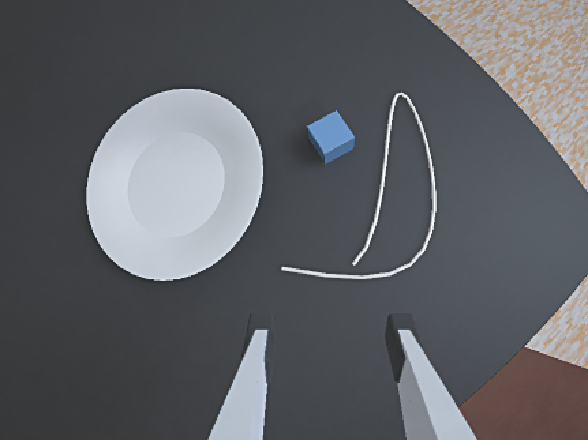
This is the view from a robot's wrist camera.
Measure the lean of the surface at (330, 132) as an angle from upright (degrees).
90°
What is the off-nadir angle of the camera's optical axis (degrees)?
11°
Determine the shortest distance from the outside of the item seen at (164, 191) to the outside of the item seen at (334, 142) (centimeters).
4 centimeters
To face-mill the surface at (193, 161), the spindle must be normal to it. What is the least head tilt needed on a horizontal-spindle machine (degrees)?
90°
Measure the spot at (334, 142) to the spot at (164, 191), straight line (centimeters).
16 centimeters
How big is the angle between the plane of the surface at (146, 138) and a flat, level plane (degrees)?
23°
